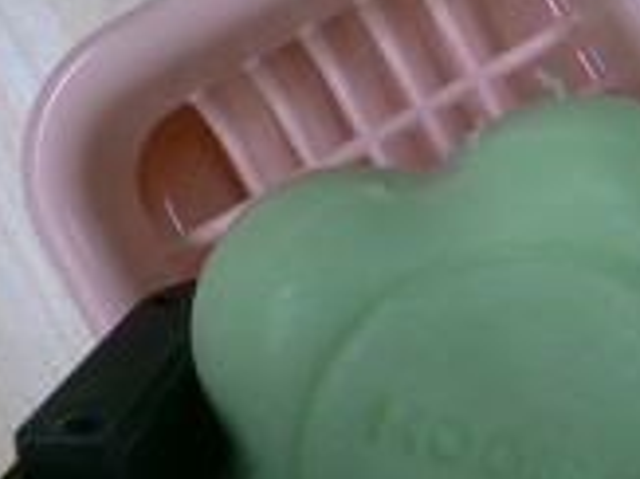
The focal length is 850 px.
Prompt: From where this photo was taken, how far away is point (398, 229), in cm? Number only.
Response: 7.0

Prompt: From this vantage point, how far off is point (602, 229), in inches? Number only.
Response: 2.6

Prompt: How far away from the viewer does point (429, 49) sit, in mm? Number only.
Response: 125

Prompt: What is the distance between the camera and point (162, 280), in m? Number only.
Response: 0.118

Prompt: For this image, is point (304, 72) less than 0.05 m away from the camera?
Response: No.

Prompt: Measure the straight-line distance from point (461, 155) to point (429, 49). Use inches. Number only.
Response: 2.2

